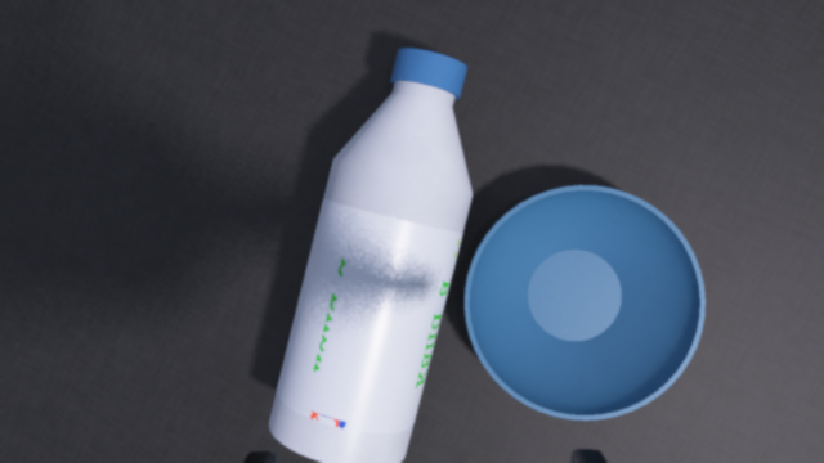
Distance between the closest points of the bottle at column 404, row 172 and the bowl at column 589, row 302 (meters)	0.007 m
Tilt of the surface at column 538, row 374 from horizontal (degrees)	42°
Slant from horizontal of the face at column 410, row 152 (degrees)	28°
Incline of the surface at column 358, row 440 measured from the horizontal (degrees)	23°
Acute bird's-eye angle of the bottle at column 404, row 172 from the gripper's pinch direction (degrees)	75°
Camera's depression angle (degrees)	84°
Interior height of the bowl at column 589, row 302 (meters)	0.026 m
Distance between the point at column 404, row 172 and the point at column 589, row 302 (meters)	0.112 m
